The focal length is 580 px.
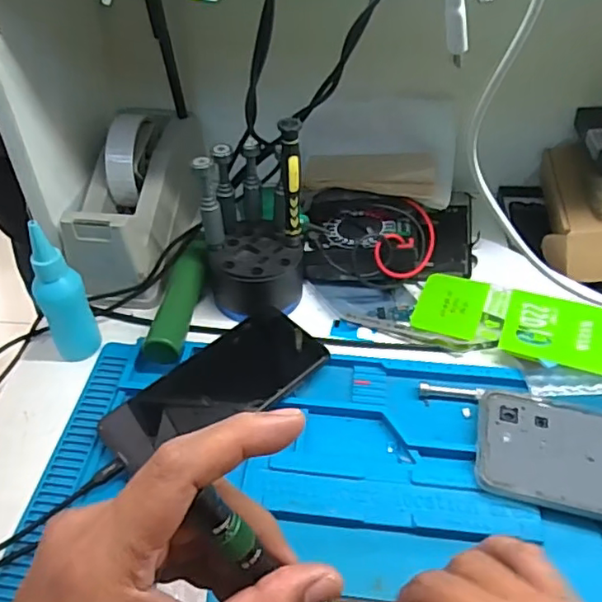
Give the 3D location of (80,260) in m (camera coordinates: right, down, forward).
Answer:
(-0.184, -0.034, 0.485)

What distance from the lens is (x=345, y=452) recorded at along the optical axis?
405 millimetres

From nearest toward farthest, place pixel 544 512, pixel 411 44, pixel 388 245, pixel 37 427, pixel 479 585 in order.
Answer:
pixel 479 585 → pixel 544 512 → pixel 37 427 → pixel 388 245 → pixel 411 44

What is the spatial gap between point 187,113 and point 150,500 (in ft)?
1.522

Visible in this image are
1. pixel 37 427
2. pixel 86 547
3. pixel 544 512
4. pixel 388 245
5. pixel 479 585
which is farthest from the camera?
pixel 388 245

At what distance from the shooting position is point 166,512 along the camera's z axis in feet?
0.653

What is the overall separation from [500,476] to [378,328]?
0.522ft

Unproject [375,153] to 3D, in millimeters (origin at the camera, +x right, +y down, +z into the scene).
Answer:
(77, -151, 595)

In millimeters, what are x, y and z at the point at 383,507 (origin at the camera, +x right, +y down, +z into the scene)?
(53, 132, 371)

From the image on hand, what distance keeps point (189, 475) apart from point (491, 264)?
409 millimetres

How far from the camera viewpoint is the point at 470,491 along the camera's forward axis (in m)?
0.377

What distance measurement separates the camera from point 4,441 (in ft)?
1.368

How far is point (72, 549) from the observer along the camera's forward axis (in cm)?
19.5

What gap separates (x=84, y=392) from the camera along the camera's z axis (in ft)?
1.438

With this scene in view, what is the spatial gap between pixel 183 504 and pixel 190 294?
0.291 meters

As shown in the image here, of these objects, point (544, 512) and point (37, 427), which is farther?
point (37, 427)

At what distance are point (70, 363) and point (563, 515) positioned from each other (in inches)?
14.64

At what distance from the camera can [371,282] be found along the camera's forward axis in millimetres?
501

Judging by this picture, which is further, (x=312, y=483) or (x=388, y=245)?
(x=388, y=245)

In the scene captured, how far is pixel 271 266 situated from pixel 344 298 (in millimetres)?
83

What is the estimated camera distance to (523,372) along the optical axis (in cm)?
44.2

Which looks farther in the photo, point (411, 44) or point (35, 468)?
point (411, 44)

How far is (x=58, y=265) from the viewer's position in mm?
415
